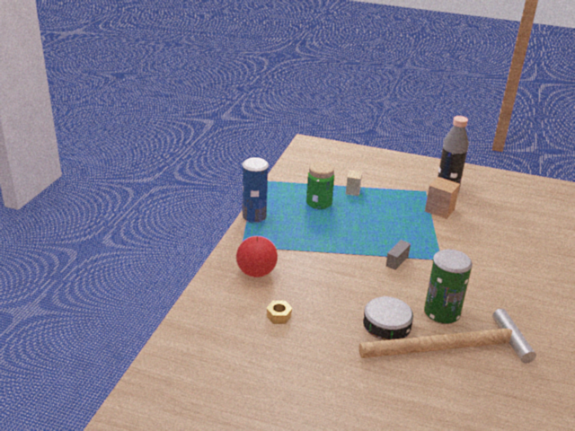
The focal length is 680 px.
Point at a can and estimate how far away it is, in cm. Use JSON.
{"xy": [387, 319], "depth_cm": 116.2}
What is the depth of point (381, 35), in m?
4.95
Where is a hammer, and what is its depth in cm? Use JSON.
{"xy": [456, 341], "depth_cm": 114.3}
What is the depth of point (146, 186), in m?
2.97
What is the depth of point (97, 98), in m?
3.76
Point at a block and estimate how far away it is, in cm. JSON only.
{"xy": [398, 255], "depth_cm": 132.7}
